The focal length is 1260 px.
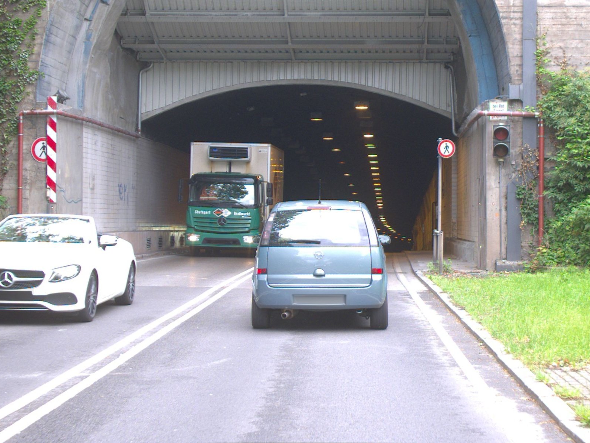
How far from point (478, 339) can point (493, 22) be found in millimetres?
17632

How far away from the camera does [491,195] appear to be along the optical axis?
99.8 feet

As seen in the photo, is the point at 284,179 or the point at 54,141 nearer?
the point at 54,141

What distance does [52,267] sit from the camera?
16.2 meters

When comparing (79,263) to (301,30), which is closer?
(79,263)

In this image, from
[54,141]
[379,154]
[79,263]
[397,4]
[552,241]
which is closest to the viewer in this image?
[79,263]

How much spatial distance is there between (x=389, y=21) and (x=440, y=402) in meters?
25.9

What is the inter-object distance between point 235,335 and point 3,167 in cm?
1652

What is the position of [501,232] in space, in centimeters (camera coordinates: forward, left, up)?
(2849, -465, -25)

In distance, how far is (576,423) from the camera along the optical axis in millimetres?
8780

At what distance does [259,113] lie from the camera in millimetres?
45232

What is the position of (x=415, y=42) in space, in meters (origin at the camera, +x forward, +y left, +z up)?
(36.16, -3.43, 5.09)

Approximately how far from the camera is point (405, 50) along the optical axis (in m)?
36.9

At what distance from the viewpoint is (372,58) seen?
37.7 m

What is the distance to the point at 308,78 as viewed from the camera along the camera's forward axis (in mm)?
38503

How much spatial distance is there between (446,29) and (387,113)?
35.3 feet

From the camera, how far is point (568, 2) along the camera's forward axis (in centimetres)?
2825

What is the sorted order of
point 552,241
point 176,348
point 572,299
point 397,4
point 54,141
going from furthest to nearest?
point 397,4
point 54,141
point 552,241
point 572,299
point 176,348

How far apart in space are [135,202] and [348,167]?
43239mm

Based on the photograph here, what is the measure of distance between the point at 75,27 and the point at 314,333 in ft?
58.6

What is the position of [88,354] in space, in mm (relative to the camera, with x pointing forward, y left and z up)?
(13031, 2132, -1363)

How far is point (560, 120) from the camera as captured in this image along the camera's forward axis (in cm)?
2799

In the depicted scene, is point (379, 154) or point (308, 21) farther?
point (379, 154)
